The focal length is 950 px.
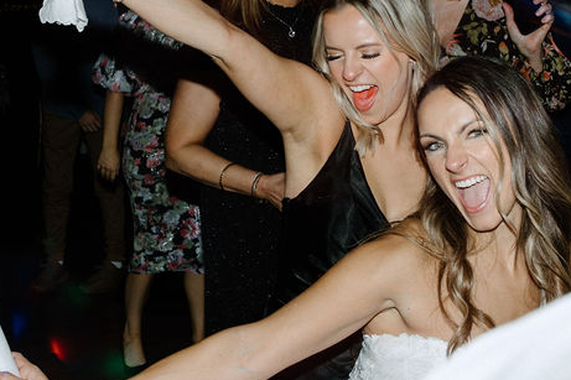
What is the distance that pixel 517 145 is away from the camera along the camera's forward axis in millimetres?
1753

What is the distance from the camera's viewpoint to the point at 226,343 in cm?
161

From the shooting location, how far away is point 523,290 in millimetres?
1822

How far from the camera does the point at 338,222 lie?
6.67 feet

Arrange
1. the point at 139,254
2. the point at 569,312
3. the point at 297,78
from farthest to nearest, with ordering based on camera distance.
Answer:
the point at 139,254
the point at 297,78
the point at 569,312

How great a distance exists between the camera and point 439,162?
1782 mm

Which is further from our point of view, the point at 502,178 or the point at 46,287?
the point at 46,287

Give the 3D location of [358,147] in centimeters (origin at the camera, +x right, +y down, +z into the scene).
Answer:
(16, -9, 213)

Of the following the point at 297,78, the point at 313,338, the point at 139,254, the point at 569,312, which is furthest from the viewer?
the point at 139,254

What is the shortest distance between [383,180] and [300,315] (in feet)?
1.80

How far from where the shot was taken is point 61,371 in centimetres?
393

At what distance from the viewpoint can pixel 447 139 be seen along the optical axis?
1752 millimetres

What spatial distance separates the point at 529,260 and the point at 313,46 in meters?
0.74

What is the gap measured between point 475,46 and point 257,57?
4.40 ft

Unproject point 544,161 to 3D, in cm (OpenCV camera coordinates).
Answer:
(48, -5, 178)

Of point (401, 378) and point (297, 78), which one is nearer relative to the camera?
point (401, 378)

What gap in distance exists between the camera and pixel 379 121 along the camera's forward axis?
84.9 inches

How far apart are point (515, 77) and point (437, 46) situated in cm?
45

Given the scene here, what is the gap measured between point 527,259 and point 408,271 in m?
0.24

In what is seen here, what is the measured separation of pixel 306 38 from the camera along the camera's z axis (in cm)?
288

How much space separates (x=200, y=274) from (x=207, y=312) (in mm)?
965

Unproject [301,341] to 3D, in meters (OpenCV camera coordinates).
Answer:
(0.03, 0.25, 1.64)

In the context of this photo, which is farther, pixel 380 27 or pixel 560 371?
pixel 380 27
